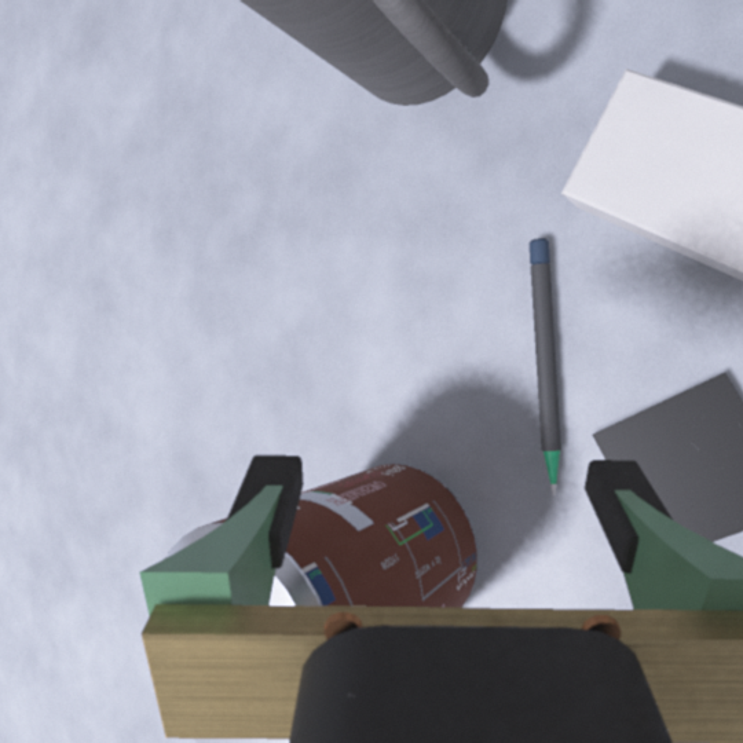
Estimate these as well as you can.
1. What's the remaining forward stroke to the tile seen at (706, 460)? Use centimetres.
6.5 cm
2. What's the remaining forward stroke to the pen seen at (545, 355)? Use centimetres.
10.1 cm
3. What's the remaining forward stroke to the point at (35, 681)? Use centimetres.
17.8 cm
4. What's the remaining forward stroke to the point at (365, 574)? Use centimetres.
3.0 cm
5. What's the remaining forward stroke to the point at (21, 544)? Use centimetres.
22.0 cm
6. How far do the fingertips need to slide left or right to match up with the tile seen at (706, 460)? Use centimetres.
9.6 cm to the right
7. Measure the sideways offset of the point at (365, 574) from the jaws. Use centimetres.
2.1 cm to the left
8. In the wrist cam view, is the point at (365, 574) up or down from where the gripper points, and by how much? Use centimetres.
5.8 cm down
